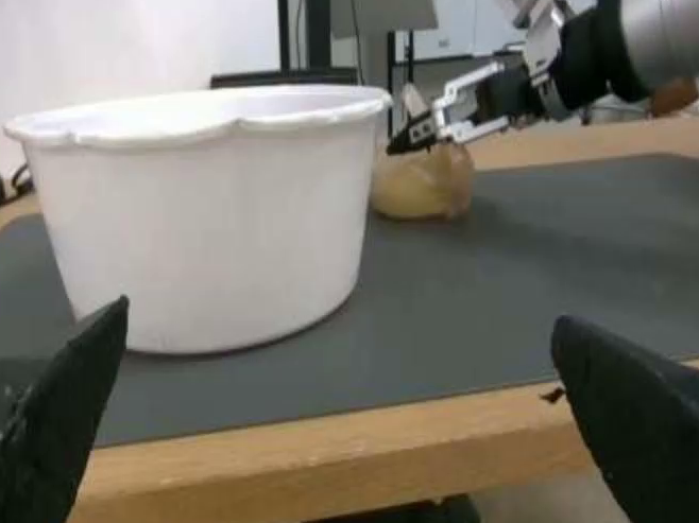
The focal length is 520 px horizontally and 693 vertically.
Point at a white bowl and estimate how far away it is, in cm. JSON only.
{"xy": [211, 205], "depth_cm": 24.9}
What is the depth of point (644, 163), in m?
0.616
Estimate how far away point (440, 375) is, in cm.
26.7
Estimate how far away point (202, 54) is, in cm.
78.4
